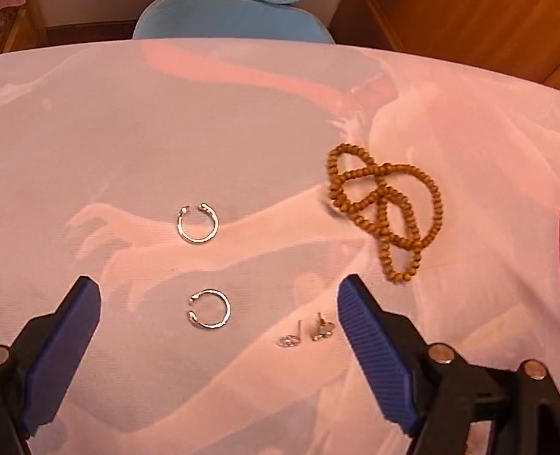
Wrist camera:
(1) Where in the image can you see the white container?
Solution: white container not visible
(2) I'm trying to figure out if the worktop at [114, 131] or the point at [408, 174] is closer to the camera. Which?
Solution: the worktop at [114, 131]
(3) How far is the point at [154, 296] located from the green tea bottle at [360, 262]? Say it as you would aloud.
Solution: green tea bottle not visible
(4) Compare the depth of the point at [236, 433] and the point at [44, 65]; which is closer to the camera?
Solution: the point at [236, 433]
